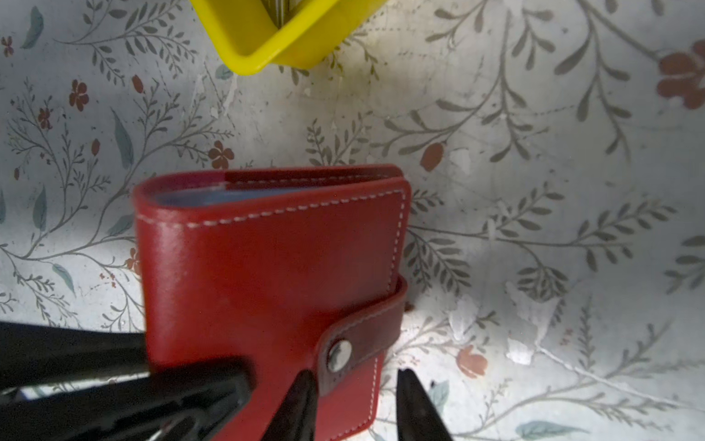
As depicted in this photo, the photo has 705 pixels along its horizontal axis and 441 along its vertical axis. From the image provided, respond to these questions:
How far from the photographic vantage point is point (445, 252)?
0.122m

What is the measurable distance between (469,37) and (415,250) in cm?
7.7

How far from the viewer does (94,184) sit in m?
0.187

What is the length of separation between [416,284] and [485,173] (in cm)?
5.0

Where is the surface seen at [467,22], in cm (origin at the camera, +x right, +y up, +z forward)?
(4.1, 6.6, 10.7)

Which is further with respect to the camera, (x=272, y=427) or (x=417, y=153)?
(x=417, y=153)

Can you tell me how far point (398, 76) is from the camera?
0.118 metres

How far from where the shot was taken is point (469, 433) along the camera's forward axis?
131mm

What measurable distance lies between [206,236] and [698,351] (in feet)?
0.502

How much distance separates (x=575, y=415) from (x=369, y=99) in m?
0.138

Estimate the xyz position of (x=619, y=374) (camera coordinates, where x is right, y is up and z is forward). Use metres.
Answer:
(0.095, -0.051, 0.108)

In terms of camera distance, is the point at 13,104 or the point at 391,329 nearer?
the point at 391,329

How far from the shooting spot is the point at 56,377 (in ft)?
0.255

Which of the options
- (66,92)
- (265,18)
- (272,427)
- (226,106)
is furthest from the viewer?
(66,92)

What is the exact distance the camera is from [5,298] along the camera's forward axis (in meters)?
0.242

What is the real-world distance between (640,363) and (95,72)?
281mm

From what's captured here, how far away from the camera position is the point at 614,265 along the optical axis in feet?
0.338

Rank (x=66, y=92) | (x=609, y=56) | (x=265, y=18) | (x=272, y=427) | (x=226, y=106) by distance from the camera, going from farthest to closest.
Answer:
(x=66, y=92) > (x=226, y=106) > (x=265, y=18) > (x=609, y=56) > (x=272, y=427)

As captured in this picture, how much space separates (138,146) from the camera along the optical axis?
17.0 centimetres

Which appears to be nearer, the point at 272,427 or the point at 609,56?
the point at 272,427

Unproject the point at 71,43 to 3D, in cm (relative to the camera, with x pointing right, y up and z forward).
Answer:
(-15.9, 9.4, 17.5)

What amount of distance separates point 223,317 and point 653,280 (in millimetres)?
134

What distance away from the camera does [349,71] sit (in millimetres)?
124
